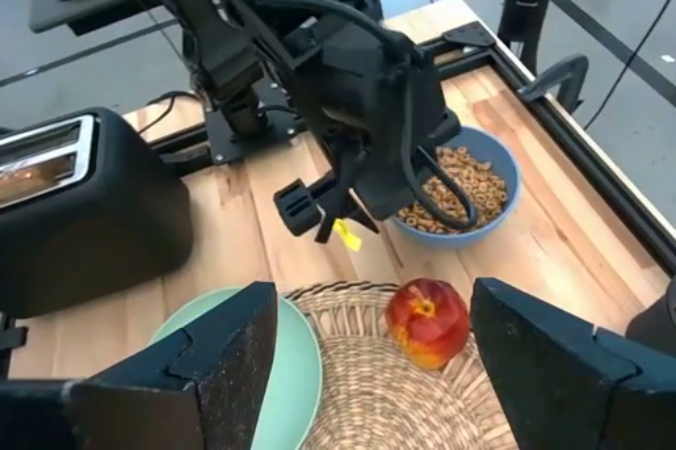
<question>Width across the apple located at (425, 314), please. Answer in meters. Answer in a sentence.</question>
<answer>The width of the apple located at (425, 314) is 0.067 metres.</answer>
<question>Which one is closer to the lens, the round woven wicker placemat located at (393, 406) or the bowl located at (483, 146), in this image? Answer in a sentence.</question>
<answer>From the camera's viewpoint, the closer of the round woven wicker placemat located at (393, 406) and the bowl located at (483, 146) is the round woven wicker placemat.</answer>
